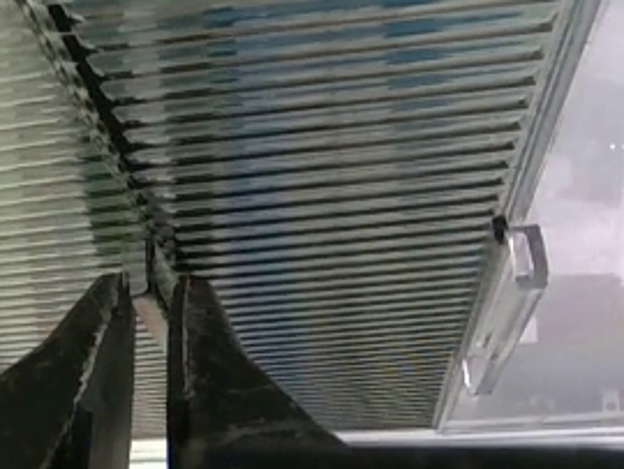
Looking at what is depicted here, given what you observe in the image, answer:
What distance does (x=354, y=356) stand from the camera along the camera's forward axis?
19.2cm

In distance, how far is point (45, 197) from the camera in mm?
123

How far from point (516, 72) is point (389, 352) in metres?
0.095

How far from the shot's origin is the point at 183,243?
0.137 metres

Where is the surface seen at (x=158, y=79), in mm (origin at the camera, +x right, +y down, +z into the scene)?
(-17, -17, 100)

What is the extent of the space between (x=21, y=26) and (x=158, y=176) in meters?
0.034

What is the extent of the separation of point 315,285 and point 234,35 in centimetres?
6.8

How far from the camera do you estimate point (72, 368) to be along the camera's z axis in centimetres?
10.5

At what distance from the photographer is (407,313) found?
0.170 meters

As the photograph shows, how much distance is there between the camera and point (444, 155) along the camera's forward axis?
0.120 meters

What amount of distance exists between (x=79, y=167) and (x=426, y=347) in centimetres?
9.5

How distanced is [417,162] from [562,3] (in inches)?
1.29

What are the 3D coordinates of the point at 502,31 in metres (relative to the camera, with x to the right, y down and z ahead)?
(0.020, -0.021, 0.097)

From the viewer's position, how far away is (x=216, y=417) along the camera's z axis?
0.088 metres

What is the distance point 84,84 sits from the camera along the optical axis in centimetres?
10.0

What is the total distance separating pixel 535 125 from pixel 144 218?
0.054m

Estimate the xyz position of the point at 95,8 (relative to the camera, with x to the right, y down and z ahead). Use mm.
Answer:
(-22, -23, 88)

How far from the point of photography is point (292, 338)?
17.9cm
